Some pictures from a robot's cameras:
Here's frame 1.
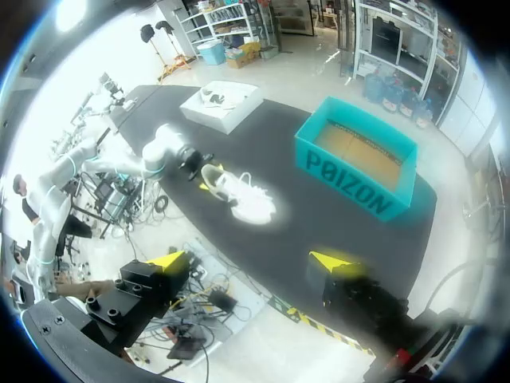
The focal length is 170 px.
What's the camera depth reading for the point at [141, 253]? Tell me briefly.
It's 147 centimetres away.
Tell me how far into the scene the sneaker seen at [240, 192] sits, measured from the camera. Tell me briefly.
About 52 centimetres from the camera.
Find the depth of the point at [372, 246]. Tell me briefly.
The camera is 42 centimetres from the point at [372, 246].
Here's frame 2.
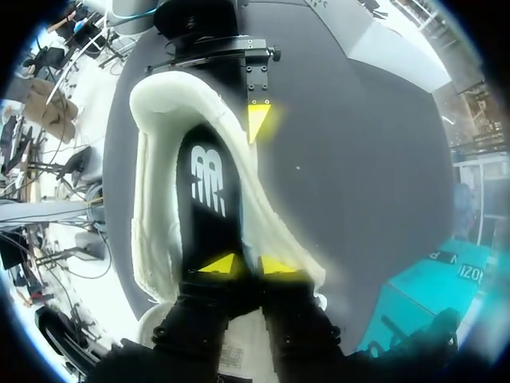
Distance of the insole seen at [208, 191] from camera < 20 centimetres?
yep
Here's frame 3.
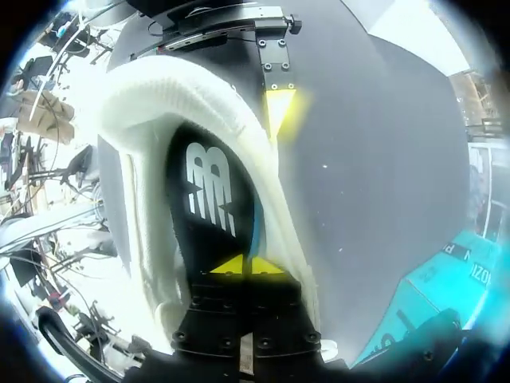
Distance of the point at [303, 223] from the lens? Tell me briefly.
Roughly 14 centimetres.
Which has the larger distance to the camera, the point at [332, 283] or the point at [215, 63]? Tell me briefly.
The point at [332, 283], by depth.
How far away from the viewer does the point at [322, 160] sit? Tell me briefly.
I'd estimate 14 centimetres.
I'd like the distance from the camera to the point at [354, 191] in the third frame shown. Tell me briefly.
Close to 14 centimetres.
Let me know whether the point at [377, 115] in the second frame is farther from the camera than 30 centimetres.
nope
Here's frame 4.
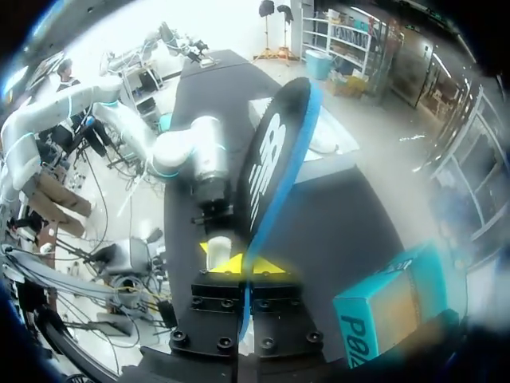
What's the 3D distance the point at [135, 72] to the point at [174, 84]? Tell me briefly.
Approximately 118 centimetres.
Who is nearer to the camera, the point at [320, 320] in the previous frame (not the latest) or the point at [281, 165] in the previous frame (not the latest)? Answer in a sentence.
The point at [281, 165] in the previous frame (not the latest) is closer.
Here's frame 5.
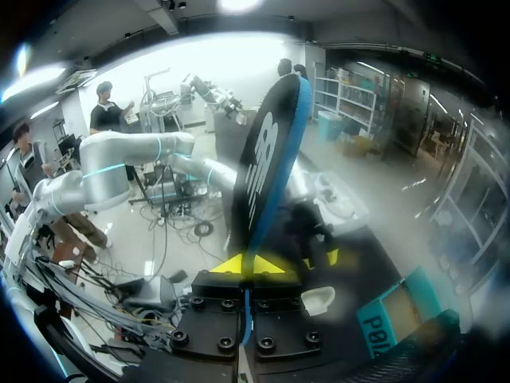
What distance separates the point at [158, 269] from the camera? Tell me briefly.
It's about 131 centimetres away.
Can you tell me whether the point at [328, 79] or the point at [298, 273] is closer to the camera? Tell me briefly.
The point at [298, 273] is nearer.
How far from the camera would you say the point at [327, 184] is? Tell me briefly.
That's 84 centimetres.
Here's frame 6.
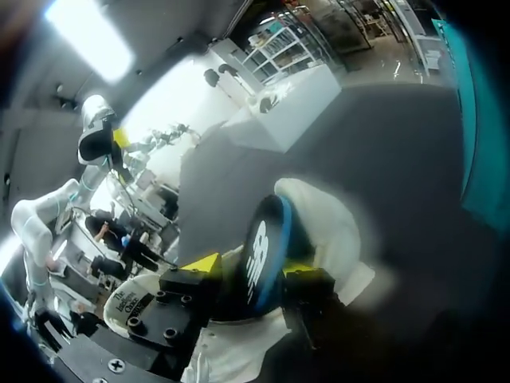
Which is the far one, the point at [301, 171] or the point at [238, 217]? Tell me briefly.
I think the point at [238, 217].
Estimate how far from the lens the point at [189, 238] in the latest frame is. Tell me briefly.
I'd estimate 44 centimetres.
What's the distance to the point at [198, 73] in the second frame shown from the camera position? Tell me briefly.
Around 17 centimetres.
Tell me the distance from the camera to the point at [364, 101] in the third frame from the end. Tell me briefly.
Roughly 219 centimetres.
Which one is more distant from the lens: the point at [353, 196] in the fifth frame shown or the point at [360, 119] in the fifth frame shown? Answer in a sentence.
I think the point at [360, 119] in the fifth frame shown.
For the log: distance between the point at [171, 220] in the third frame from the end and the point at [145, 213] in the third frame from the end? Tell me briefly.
Straight line: 117 centimetres.
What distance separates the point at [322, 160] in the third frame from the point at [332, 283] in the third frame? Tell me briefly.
Around 13 centimetres.
